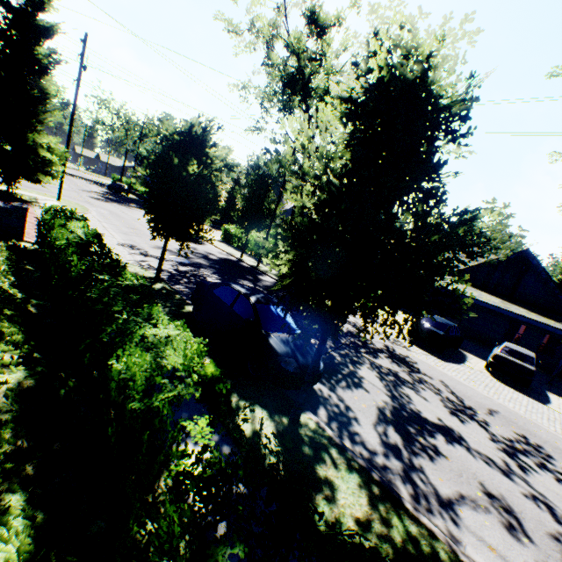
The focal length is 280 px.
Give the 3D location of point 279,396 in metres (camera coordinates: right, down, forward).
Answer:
(-0.03, 2.68, 6.53)

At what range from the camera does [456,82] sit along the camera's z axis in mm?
4645

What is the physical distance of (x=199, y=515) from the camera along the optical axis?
2.17m

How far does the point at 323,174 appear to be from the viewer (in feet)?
15.1

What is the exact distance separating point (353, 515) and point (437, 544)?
52.5 inches

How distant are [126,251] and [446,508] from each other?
606 inches

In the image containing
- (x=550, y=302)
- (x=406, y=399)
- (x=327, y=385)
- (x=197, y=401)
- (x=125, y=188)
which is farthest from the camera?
(x=125, y=188)

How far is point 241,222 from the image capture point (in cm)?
2288

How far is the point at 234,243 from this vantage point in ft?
95.9

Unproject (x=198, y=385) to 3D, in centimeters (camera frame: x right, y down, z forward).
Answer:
(-101, 128, 342)

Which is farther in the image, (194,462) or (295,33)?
(295,33)

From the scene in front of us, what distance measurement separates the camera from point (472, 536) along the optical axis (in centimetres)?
470

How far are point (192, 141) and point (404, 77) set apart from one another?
804cm

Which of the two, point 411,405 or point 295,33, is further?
point 295,33

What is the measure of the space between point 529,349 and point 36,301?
91.8ft

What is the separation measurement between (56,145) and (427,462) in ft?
85.4

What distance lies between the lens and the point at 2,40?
1491 centimetres

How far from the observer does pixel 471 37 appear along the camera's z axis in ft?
10.2

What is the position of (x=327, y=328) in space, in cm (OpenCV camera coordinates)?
(82, 86, 502)

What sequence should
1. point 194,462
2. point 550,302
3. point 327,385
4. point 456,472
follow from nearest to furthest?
1. point 194,462
2. point 456,472
3. point 327,385
4. point 550,302

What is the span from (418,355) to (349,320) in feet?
12.3

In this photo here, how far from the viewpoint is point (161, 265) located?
434 inches

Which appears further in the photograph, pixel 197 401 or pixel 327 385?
pixel 327 385
